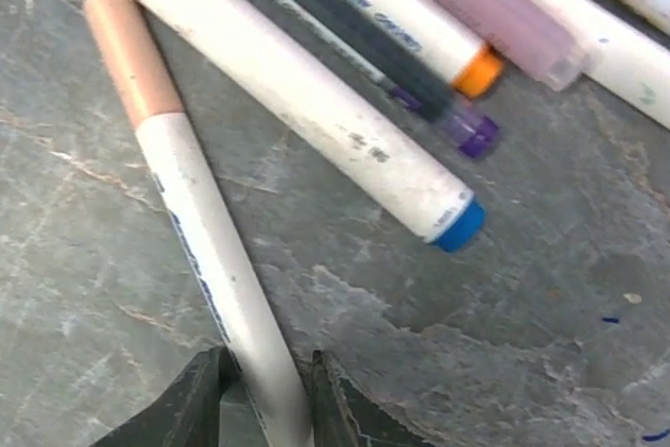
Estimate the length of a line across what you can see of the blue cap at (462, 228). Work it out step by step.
Physical span ≈ 1.2 cm
Opposite edges: (444, 249), (481, 208)
Span in the image = √((481 − 444)² + (249 − 208)²) = 55 px
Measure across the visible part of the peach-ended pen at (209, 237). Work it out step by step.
Physical span ≈ 1.3 cm
Opposite edges: (184, 249), (234, 227)
Span in the image = √((234 − 184)² + (249 − 227)²) = 55 px
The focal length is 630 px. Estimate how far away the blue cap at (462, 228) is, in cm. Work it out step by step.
Distance from the camera = focal length × physical span / span in the image = 630 × 1.2 / 55 = 13.7 cm
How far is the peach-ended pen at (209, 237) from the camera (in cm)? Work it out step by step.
Distance from the camera = focal length × physical span / span in the image = 630 × 1.3 / 55 = 14.9 cm
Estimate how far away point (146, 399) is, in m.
0.155
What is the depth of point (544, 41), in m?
0.131
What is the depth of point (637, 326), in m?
0.151
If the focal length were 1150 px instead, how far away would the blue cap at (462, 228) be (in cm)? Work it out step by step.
Distance from the camera = focal length × physical span / span in the image = 1150 × 1.2 / 55 = 25.1 cm
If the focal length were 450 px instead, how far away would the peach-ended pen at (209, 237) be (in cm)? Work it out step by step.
Distance from the camera = focal length × physical span / span in the image = 450 × 1.3 / 55 = 10.6 cm
